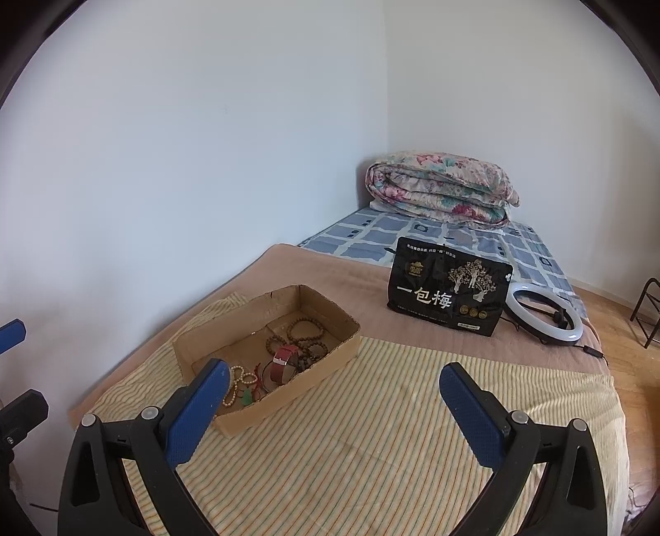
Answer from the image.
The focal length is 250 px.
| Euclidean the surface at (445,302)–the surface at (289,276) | 37.5 cm. |
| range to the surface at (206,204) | 50.1 cm. |
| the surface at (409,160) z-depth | 102.7 cm. |
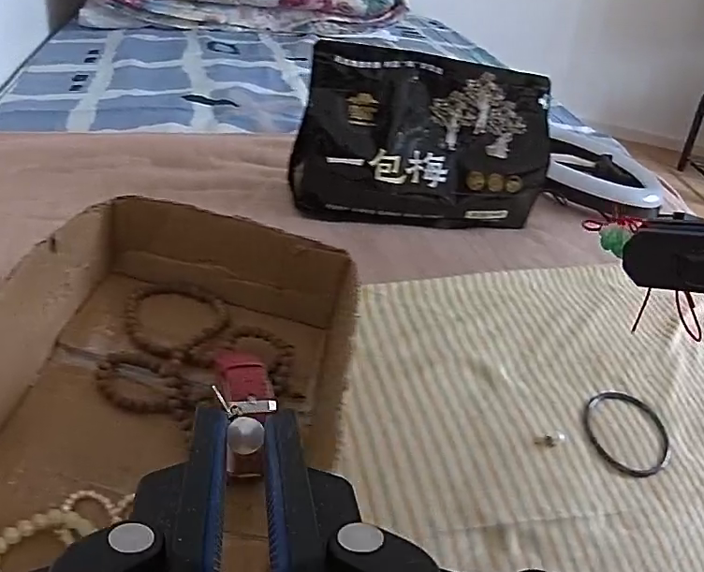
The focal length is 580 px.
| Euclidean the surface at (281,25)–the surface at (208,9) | 15.8 cm. |
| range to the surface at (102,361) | 30.1 cm. |
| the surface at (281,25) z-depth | 112.3 cm. |
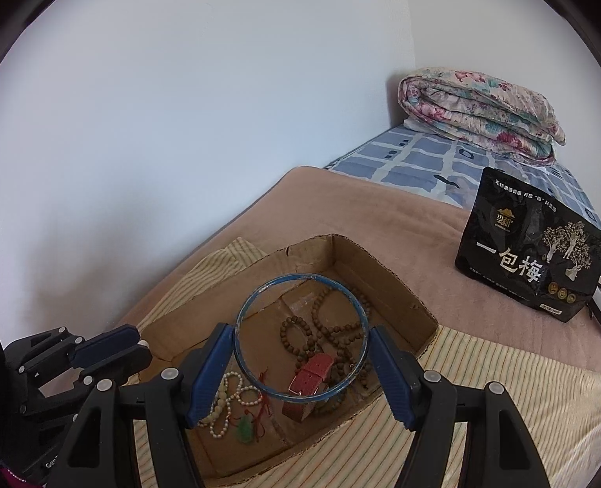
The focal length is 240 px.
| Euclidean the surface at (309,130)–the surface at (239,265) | 39.1 cm. |
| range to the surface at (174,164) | 33.2 cm. |
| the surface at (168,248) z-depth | 37.1 cm. |
